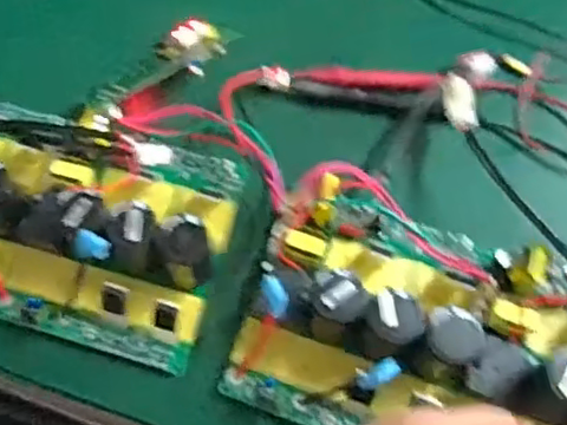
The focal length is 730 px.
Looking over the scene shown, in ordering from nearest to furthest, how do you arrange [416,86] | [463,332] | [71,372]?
1. [463,332]
2. [71,372]
3. [416,86]

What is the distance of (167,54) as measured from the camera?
48.5 centimetres

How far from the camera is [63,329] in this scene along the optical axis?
433 mm

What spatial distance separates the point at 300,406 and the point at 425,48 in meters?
0.270

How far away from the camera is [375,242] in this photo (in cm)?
45.7

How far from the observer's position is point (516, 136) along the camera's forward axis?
1.600 feet

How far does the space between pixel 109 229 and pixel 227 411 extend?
0.125 meters

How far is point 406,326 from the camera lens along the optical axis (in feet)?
1.300

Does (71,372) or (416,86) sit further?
(416,86)

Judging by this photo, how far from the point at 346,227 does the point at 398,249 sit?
3.4cm

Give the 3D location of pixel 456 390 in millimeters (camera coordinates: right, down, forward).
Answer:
(95, 98, 425)

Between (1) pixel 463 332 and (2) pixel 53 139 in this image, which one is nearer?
(1) pixel 463 332

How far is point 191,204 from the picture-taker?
470mm

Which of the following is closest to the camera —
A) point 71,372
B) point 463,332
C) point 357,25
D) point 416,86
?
point 463,332

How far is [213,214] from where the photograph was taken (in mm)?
466

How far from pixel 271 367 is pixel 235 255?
7.1 centimetres

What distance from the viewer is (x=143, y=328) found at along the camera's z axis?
429 mm

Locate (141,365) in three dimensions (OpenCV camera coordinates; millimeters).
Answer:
(-85, 90, 433)

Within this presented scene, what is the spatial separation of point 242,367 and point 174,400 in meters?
0.045

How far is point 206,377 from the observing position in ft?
1.412

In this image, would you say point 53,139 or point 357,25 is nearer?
point 53,139

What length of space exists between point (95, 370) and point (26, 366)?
4.5cm

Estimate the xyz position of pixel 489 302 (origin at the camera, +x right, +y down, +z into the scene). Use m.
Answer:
(0.117, 0.051, 0.437)
